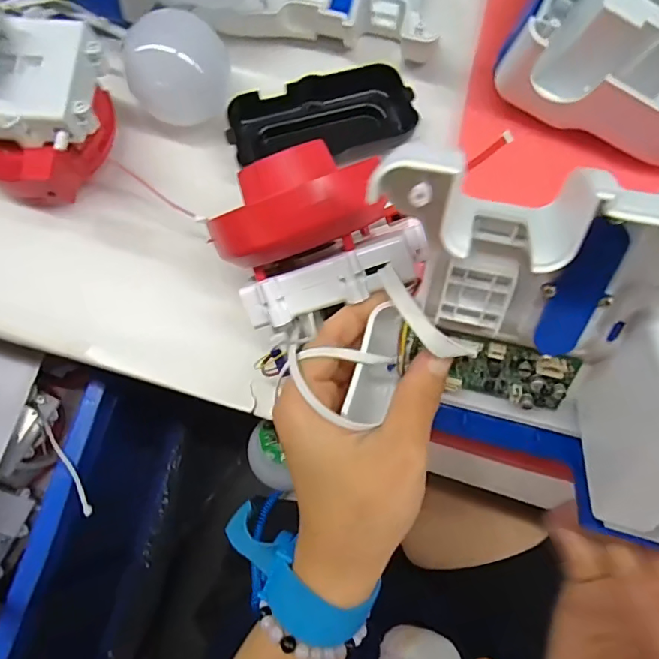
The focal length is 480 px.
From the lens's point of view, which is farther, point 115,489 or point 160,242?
point 115,489

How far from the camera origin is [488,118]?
0.990ft

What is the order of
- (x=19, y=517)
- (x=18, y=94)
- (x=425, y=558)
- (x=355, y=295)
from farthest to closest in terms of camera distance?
(x=19, y=517) → (x=425, y=558) → (x=18, y=94) → (x=355, y=295)

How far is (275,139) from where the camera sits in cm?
30.1

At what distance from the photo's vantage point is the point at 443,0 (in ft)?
1.097

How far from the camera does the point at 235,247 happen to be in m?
0.213

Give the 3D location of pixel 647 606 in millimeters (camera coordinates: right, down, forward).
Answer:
(134, 117, 202)

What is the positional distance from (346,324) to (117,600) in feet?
2.131

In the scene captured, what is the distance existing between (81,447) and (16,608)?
0.437 ft

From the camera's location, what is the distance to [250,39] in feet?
1.071

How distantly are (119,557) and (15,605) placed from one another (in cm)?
26.6

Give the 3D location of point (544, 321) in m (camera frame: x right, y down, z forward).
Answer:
(0.077, -0.003, 0.172)

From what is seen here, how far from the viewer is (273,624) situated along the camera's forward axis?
7.50 inches

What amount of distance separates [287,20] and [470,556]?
16.10 inches

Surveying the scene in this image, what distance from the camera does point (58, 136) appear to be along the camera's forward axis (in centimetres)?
24.0

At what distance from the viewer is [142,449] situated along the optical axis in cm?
65.1

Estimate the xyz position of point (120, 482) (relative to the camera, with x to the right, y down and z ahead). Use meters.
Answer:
(-0.274, 0.201, 0.629)

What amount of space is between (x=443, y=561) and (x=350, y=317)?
0.279 meters

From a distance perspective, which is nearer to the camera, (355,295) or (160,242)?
(355,295)

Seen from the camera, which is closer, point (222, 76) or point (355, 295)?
point (355, 295)

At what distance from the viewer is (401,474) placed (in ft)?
0.590

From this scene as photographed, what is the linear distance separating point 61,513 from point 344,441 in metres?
0.351

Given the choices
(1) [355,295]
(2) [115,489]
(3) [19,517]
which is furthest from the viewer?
(2) [115,489]
